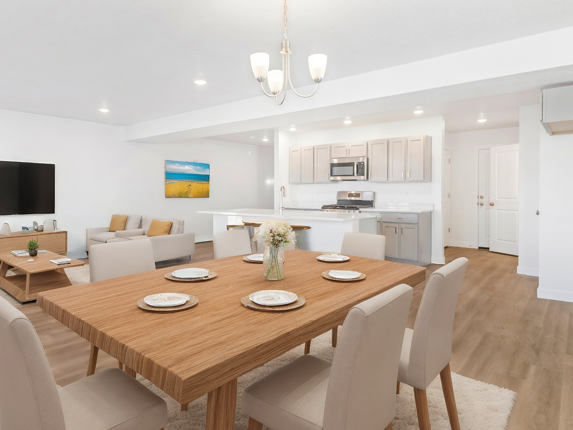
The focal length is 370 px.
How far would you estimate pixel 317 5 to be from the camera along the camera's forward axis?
2.49m

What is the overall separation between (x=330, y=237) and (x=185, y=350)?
408 cm

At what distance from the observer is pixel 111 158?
6992mm

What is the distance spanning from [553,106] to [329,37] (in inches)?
88.3

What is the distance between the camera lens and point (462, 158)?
783cm

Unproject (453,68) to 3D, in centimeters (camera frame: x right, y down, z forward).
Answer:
(152, -135, 342)

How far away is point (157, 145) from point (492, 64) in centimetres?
637

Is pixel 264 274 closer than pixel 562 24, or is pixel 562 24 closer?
pixel 264 274

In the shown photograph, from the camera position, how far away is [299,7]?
8.22 feet

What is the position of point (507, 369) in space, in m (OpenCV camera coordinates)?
(1.49, 1.04, 2.67)

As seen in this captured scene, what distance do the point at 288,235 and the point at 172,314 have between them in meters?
0.75

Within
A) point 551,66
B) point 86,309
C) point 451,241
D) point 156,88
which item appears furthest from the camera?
point 451,241

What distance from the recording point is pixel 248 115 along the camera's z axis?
501 cm

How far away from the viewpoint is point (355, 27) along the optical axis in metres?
2.83

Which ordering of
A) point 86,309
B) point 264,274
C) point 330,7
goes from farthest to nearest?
point 330,7 → point 264,274 → point 86,309

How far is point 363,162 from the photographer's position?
22.6 ft

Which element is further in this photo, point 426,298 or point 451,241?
point 451,241

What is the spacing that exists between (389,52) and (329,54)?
545 millimetres

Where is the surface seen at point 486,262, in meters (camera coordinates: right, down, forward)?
(3.27, 0.77, 6.36)

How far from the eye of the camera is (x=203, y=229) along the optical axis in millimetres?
8708

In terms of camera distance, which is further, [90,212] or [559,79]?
[90,212]

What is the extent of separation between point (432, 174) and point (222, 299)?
5.69 m

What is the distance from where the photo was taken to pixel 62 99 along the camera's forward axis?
16.4 feet
